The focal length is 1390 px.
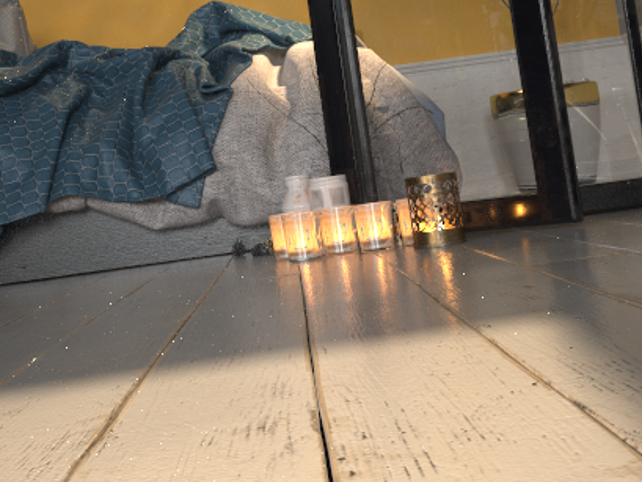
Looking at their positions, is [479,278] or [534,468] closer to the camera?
[534,468]

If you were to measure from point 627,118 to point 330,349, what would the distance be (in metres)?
2.01

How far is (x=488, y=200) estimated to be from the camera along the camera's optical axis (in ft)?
9.46

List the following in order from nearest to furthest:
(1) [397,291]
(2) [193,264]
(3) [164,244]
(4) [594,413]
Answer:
(4) [594,413], (1) [397,291], (2) [193,264], (3) [164,244]

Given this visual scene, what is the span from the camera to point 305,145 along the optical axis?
138 inches

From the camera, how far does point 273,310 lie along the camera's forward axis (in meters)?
1.84

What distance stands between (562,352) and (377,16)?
2015mm

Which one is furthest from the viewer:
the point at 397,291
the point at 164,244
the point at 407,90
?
the point at 164,244

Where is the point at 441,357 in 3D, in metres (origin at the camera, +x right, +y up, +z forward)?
(0.10, -0.09, 1.18)

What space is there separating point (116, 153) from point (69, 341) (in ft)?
5.88

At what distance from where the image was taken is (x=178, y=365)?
1.39 meters

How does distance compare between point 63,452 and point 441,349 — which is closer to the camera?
point 63,452

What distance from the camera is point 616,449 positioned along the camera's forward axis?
29.3 inches

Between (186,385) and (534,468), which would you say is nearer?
(534,468)

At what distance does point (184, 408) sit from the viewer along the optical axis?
110cm

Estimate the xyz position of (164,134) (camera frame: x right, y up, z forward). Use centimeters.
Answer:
(-40, 27, 352)

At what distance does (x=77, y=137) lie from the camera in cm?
360

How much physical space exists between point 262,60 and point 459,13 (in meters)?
1.03

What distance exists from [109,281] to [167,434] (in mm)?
2179

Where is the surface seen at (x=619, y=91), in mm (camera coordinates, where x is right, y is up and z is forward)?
(687, 342, 3186)

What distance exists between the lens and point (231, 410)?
106 cm

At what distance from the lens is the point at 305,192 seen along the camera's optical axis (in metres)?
3.13

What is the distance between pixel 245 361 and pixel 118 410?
0.71 feet
